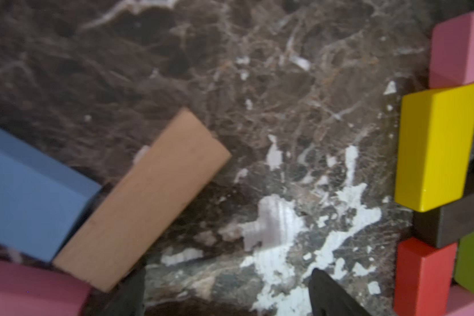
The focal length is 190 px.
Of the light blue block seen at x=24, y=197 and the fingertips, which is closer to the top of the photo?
the light blue block seen at x=24, y=197
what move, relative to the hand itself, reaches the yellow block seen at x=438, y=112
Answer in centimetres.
right 10.0, up 7.0 and forward 3.0
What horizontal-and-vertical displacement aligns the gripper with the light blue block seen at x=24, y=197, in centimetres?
left 6.8 and up 5.2
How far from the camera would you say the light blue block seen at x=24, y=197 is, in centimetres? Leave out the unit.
6.4
